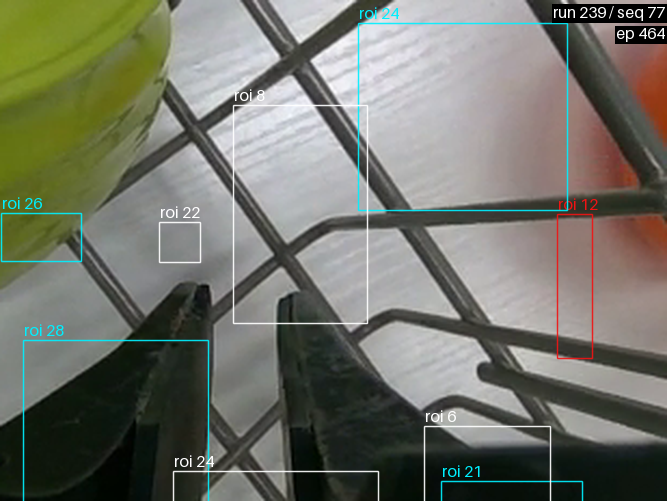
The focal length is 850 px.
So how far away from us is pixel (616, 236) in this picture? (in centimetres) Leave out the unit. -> 29.6
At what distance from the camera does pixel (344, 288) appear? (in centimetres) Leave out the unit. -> 26.2
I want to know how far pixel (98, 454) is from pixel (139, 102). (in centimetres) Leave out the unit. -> 9.5
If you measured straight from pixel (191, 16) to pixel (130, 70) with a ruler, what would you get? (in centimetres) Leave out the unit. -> 10.2
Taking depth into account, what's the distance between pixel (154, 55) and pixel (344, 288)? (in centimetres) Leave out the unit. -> 12.3
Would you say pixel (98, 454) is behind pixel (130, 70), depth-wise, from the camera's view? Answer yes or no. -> No
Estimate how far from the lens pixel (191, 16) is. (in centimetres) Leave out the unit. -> 24.3
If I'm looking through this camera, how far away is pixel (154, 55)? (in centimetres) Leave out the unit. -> 15.4
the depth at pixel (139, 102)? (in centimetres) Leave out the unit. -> 15.7
